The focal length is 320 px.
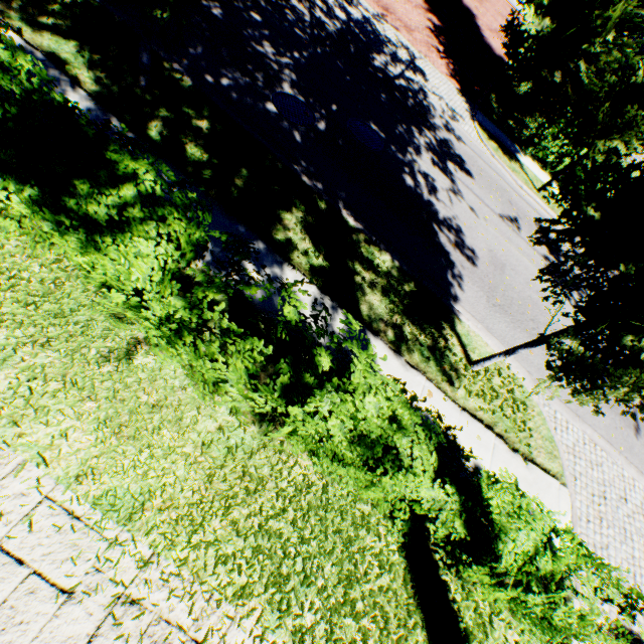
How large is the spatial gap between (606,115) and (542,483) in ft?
36.6

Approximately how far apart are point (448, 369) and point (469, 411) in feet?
2.64

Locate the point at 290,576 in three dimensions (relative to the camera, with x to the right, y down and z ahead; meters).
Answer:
(-0.35, 2.80, 3.54)

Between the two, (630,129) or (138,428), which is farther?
(630,129)

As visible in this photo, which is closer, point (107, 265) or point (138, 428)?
point (107, 265)

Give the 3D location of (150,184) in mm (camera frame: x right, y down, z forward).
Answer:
(-1876, -1502, 3521)

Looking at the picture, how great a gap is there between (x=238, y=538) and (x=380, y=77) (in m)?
13.3

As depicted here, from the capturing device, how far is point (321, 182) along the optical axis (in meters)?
7.01

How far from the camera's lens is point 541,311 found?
8891mm

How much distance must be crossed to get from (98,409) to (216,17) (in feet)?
31.6

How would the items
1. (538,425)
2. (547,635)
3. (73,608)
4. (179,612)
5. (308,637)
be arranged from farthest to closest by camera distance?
(538,425) → (547,635) → (308,637) → (179,612) → (73,608)

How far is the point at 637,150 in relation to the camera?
33.3ft

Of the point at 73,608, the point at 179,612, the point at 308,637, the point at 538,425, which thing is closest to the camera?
the point at 73,608

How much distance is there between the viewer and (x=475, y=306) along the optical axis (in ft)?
24.9

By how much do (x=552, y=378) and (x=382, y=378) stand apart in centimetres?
278

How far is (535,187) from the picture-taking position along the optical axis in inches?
513

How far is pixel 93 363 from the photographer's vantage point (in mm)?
3598

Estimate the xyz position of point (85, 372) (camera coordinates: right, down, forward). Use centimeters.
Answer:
(-262, 56, 356)

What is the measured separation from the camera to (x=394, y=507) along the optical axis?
4477 mm

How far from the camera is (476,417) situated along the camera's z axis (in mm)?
5852

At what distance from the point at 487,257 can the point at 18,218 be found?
9561 mm

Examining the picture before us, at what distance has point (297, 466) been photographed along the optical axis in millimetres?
4152

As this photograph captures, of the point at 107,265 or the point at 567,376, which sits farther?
the point at 567,376
